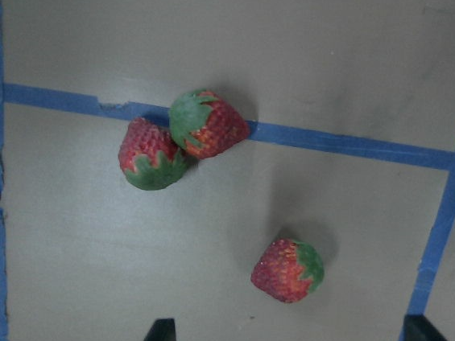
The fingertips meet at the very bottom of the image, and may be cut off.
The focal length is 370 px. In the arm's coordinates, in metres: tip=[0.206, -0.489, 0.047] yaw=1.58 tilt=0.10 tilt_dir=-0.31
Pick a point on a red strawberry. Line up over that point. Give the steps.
Red strawberry: pixel (288, 270)
Going straight down, the gripper lands at: (285, 299)
Offset right in the picture ≈ 0.002 m
Offset up in the picture ≈ 0.015 m
Picture right, in the arm's axes = (cos(yaw), sin(yaw)) = (cos(1.58), sin(1.58)) = (-0.009, 1.000)
Picture up, in the arm's axes = (-sin(yaw), cos(yaw)) = (-1.000, -0.009)
Move = offset right × picture right + offset up × picture up = 0.002 × (-0.009, 1.000) + 0.015 × (-1.000, -0.009) = (-0.015, 0.002) m
Goal = tip + move = (0.206, -0.489) + (-0.015, 0.002) = (0.191, -0.487) m
Length of the move = √((-0.015)² + 0.002²) = 0.015 m
Lined up already (within 0.02 m)? 0.015 < 0.02, so yes
